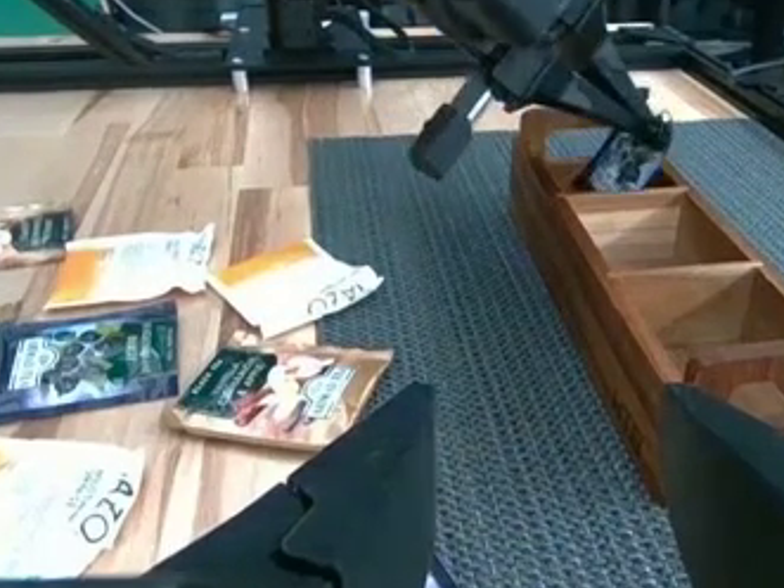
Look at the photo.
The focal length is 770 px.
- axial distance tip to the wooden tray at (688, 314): 213 mm
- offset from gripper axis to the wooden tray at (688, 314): right: 78 mm / down: 75 mm
